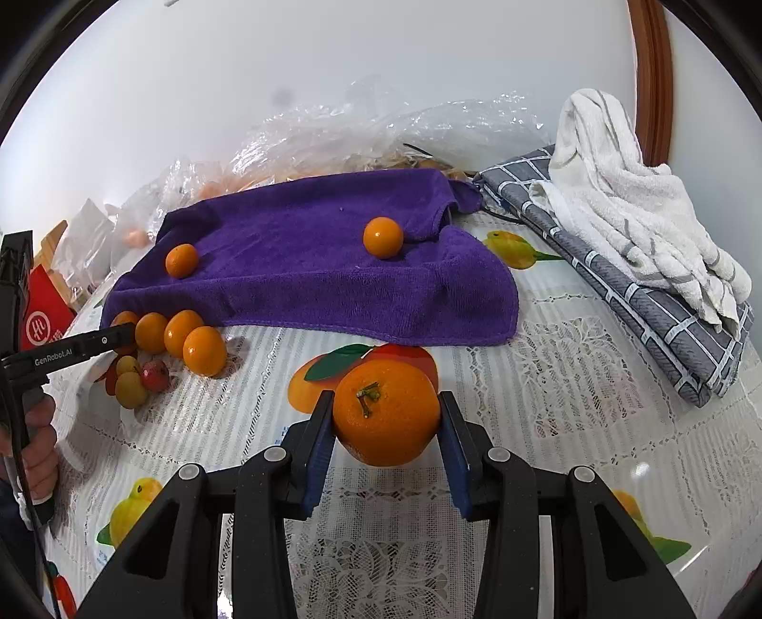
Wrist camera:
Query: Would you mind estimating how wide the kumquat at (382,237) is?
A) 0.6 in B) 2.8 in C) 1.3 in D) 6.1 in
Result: C
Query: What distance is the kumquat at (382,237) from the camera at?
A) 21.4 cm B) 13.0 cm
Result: A
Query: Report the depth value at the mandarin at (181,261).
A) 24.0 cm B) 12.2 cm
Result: A
